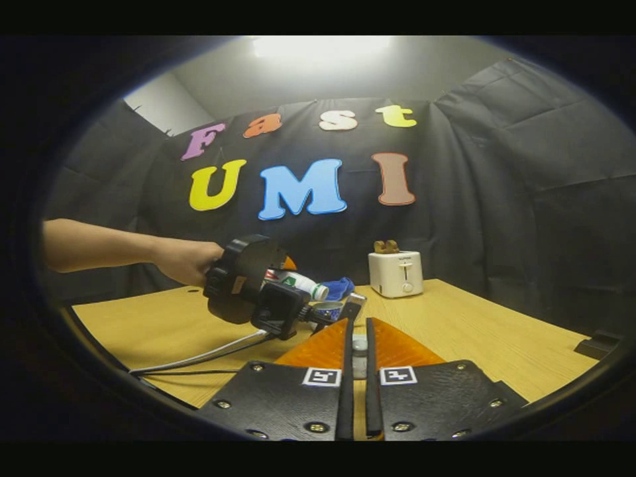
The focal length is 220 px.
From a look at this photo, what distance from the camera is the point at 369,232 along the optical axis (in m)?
0.78

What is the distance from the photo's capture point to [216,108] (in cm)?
143.6

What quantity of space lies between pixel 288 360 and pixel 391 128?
101.6 centimetres

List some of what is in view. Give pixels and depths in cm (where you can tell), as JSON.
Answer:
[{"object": "dark block", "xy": [593, 345]}, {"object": "table", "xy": [483, 331], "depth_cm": 22.3}, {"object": "blue cloth", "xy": [338, 288], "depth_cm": 66.0}, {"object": "small pale teapot lid", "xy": [360, 345]}, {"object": "bottle", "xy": [297, 281]}, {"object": "small cream toaster", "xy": [396, 273], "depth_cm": 53.9}]

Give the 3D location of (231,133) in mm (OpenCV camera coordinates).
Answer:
(-516, -674, 988)

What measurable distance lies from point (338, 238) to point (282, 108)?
93.1 cm

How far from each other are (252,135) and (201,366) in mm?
1138

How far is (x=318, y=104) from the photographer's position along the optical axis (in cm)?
93.8

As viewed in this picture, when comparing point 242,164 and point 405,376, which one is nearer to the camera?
point 405,376

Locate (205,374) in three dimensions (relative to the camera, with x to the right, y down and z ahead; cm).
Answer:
(-15.8, 19.7, 18.9)

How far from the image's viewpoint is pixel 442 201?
0.70 m

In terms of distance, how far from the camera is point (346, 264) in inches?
31.46

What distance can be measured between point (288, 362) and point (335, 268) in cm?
72.7

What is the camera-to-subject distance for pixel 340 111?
0.89 m

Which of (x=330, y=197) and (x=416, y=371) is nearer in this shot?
(x=416, y=371)

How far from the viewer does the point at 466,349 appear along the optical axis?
0.632ft

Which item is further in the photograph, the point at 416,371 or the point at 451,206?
the point at 451,206

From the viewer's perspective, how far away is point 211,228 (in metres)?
0.90
